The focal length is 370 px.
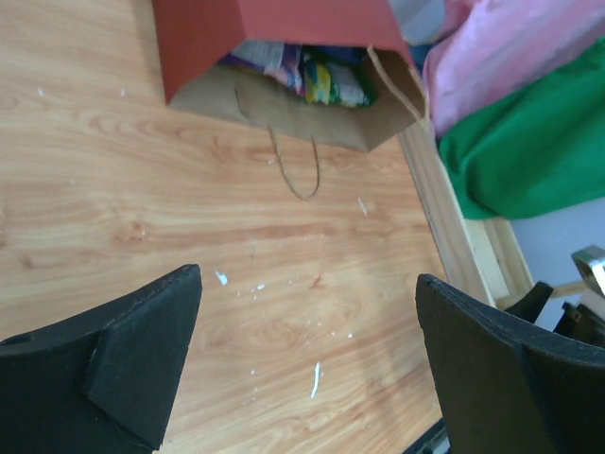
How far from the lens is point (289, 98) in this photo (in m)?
0.50

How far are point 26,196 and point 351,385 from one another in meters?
0.34

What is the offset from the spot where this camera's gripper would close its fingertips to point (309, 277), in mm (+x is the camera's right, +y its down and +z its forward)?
(2, 33, 258)

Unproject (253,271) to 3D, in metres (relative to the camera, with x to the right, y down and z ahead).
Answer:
(-0.053, 0.040, 0.361)

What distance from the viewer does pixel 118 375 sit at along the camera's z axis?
86 millimetres

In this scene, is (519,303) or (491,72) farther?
(491,72)

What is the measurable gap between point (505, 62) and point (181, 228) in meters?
0.58

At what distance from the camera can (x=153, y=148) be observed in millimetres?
336

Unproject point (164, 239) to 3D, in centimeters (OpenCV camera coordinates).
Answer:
(-12.2, 0.8, 31.2)

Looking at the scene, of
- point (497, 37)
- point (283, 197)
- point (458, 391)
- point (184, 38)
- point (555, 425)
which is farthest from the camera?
point (497, 37)

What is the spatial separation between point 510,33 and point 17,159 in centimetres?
63.9

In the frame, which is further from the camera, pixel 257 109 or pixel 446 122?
pixel 446 122

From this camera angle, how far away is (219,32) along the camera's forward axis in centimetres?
31.6

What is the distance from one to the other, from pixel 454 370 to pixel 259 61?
0.40m

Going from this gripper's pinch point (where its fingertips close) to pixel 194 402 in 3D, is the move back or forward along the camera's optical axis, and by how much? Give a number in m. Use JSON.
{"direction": "forward", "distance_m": 0.132}

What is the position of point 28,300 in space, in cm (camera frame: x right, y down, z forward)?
(-18.1, 4.5, 23.7)

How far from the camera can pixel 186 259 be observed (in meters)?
0.32

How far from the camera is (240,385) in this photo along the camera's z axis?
31.1 cm

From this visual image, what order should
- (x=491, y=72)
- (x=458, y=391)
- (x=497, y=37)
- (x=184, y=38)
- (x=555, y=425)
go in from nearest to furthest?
(x=555, y=425) → (x=458, y=391) → (x=184, y=38) → (x=497, y=37) → (x=491, y=72)

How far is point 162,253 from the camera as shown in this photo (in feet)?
1.01

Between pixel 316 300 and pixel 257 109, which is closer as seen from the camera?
pixel 316 300

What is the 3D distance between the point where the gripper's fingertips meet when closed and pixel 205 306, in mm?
193

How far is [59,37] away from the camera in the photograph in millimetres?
313

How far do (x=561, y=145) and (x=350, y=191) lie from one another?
0.36 metres

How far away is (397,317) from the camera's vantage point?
48.5cm

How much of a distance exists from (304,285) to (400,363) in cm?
16.8

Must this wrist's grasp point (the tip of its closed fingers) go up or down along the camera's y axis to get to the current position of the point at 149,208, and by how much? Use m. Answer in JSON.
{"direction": "up", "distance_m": 0.037}
